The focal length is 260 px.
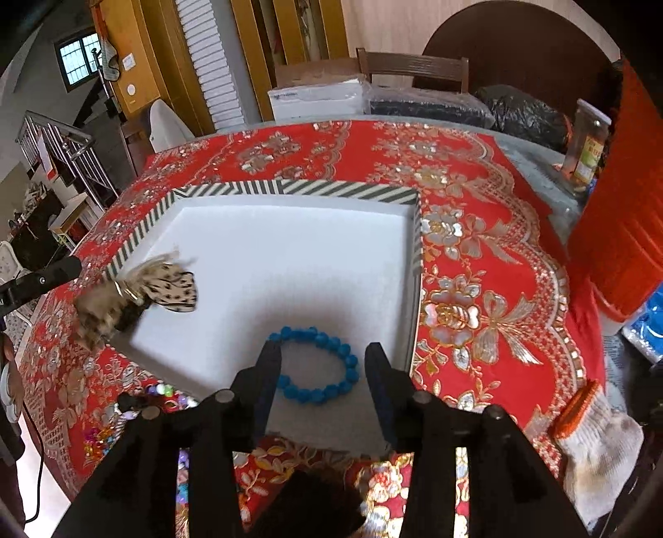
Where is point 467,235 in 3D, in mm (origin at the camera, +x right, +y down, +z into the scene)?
(152, -49, 227)

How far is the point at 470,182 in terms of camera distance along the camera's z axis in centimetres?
28.2

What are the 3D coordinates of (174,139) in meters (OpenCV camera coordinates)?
(-0.670, -0.661, 0.887)

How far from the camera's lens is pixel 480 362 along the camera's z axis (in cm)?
15.3

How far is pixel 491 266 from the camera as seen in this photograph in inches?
7.87

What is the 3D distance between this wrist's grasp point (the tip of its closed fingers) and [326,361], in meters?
0.046

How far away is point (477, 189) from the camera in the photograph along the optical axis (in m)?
0.270

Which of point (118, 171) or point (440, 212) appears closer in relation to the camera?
point (440, 212)

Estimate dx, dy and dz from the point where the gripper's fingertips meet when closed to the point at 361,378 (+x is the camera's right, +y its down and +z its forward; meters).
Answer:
(0.027, 0.028, 0.032)

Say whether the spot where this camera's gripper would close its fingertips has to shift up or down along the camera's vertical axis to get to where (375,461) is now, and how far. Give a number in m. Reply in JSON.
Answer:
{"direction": "down", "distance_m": 0.076}

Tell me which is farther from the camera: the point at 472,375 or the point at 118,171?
the point at 118,171

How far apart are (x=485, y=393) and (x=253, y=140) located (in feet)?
1.846

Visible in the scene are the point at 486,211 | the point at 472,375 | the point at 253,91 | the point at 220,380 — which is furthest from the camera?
the point at 253,91

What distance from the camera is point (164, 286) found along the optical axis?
0.673 ft

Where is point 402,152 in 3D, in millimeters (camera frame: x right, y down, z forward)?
(130, -206, 346)

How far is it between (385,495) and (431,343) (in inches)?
4.44

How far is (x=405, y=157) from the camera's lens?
334mm

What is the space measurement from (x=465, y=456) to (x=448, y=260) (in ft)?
0.544

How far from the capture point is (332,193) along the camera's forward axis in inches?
10.12

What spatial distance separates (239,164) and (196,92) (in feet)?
3.093

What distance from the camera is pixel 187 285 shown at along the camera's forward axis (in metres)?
0.221

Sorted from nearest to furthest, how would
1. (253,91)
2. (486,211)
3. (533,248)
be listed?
(533,248) → (486,211) → (253,91)

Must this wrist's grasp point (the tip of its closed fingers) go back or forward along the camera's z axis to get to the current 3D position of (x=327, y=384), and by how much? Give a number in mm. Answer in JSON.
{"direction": "forward", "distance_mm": 32}

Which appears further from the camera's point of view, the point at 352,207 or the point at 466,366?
the point at 352,207

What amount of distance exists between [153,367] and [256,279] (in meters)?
0.128

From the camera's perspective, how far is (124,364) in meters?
0.191

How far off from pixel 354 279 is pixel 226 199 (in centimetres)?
20.2
